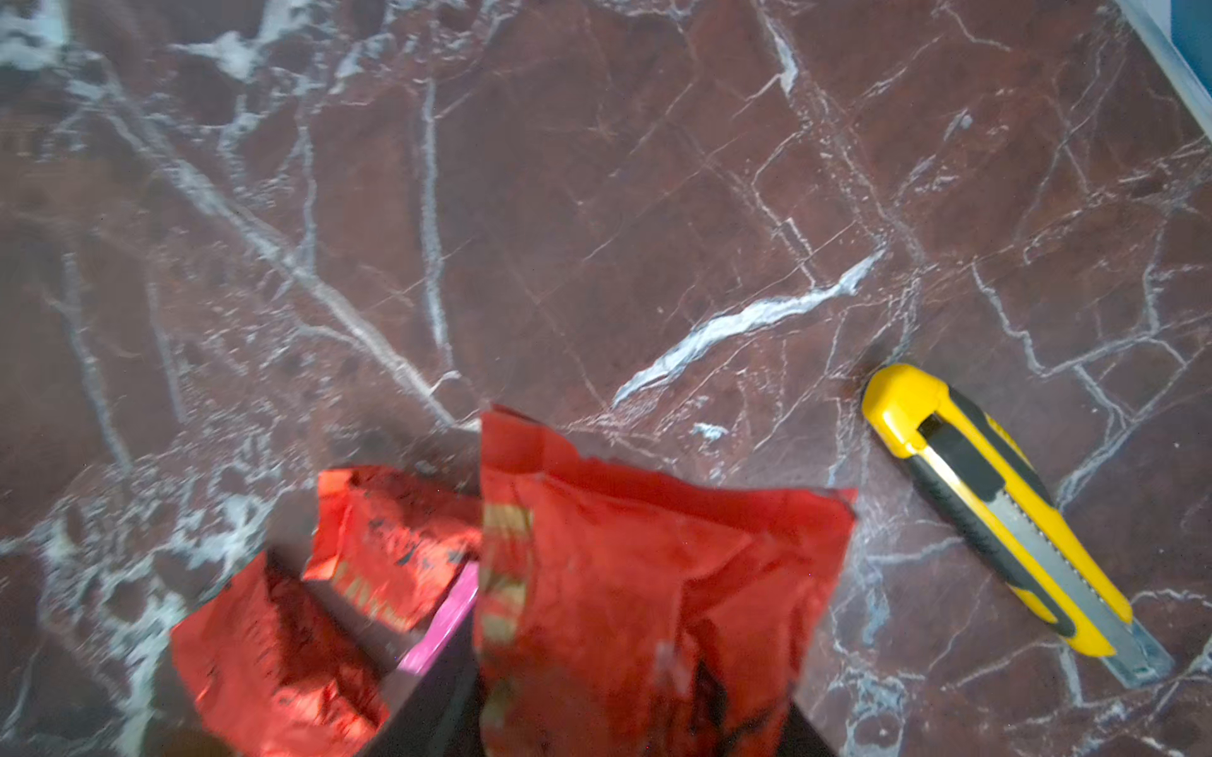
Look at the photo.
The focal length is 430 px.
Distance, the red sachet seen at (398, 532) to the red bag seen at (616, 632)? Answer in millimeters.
137 mm
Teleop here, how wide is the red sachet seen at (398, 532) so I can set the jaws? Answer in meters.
0.062 m
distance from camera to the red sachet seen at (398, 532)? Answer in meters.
0.170 m
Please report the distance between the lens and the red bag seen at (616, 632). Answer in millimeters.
62 mm
